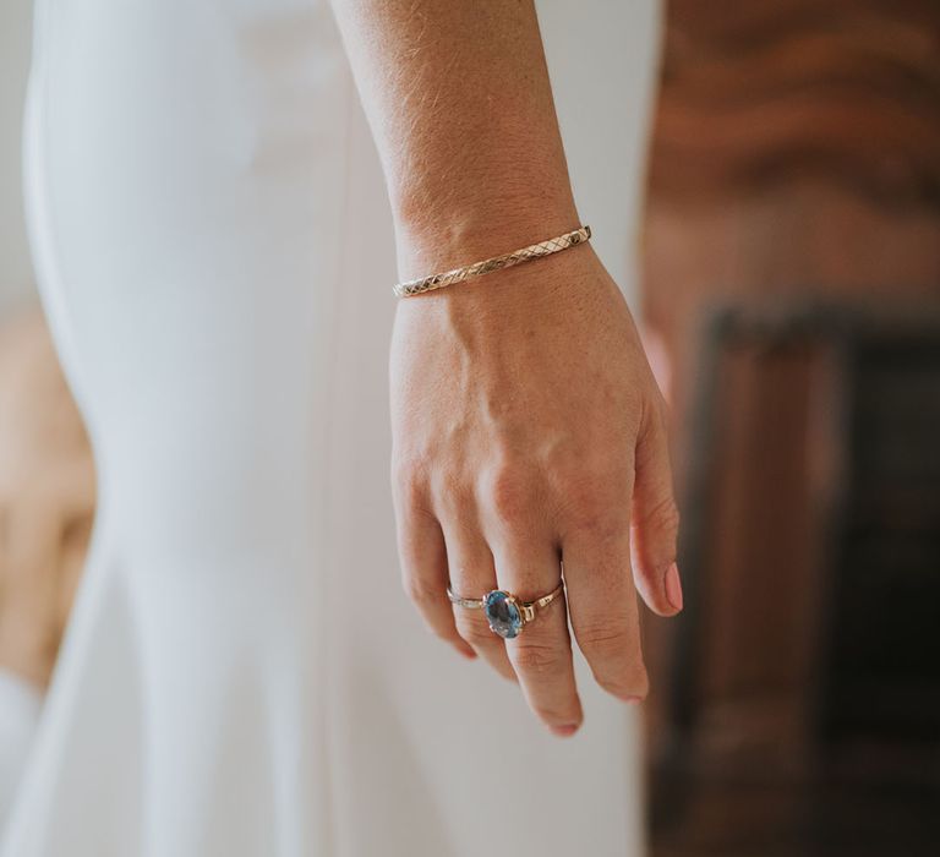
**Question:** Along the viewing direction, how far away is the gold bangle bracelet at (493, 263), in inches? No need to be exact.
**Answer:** 18 inches.

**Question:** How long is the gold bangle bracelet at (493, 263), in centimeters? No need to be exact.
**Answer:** 6 centimeters.

